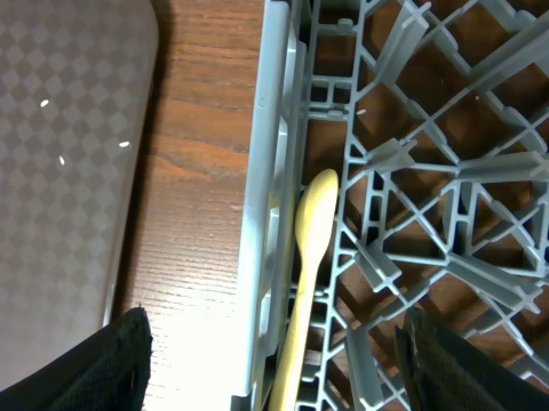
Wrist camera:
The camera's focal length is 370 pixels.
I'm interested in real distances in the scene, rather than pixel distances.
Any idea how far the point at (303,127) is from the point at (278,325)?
115 mm
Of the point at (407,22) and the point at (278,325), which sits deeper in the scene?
the point at (278,325)
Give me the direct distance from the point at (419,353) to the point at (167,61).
235 mm
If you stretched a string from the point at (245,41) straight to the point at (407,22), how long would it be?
130 mm
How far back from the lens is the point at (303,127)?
220 mm
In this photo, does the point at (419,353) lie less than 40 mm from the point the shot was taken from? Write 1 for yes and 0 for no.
0
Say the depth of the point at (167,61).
251 mm
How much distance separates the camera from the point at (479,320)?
217 mm
